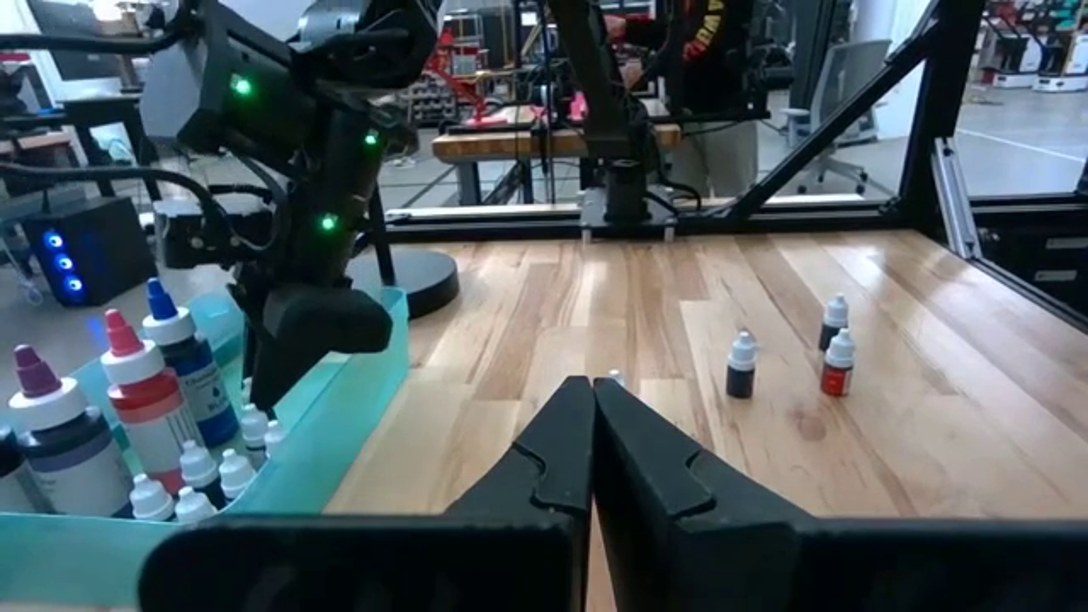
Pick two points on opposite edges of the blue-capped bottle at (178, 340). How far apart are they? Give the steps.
Physical span ~ 11.3 cm
Edge pixels: (148, 284), (230, 437)
Span in the image = sqrt((230 - 148)**2 + (437 - 284)**2) = 174 px
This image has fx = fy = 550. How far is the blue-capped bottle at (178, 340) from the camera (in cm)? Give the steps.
Depth = focal length * physical span / span in the image = 550 * 11.3 / 174 = 35.7 cm
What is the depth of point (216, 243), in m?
0.298
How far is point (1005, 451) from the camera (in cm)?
33.2
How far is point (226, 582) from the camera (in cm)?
3.4
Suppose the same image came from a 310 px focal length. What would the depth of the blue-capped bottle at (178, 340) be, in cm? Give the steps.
Depth = focal length * physical span / span in the image = 310 * 11.3 / 174 = 20.1 cm
